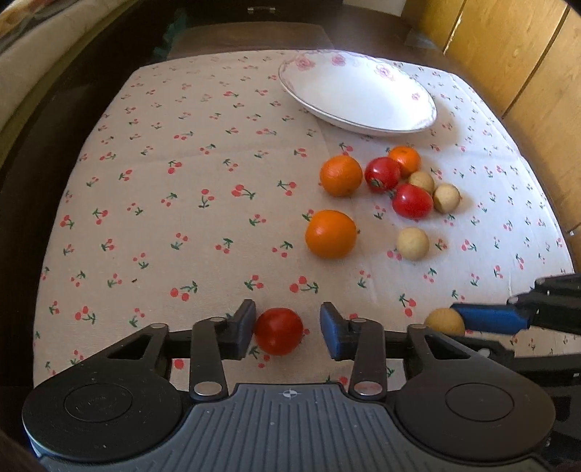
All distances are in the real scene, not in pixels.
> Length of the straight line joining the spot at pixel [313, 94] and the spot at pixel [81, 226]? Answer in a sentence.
The real-world distance between the spot at pixel [313, 94] and the spot at pixel [81, 226] is approximately 0.278 m.
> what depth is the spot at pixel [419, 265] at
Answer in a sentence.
The spot at pixel [419, 265] lies at roughly 0.203 m from the camera.
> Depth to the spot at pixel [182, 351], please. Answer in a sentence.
From the viewpoint of this photo, the spot at pixel [182, 351] is 0.091 m away.
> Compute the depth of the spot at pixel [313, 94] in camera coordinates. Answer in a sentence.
From where the picture was taken, the spot at pixel [313, 94] is about 0.280 m away.
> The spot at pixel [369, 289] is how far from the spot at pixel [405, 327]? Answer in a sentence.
Going straight from the spot at pixel [405, 327] to the spot at pixel [369, 289] covers 0.040 m.
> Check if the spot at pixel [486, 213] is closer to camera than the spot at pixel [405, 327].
no
